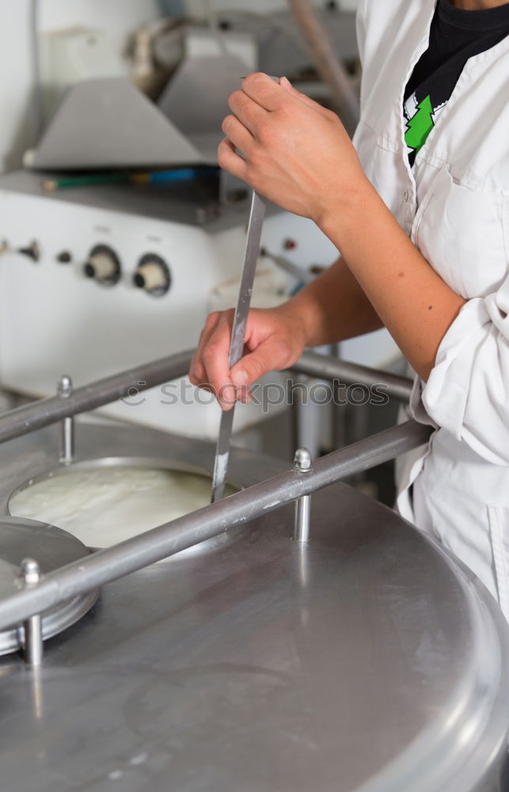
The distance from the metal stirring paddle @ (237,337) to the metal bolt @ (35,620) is 0.39 metres.
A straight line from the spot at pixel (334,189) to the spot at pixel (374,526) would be 0.34 metres long.
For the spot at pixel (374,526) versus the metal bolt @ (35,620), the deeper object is the spot at pixel (374,526).
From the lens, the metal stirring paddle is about 1.51 metres away.
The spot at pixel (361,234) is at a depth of 1.42 metres.
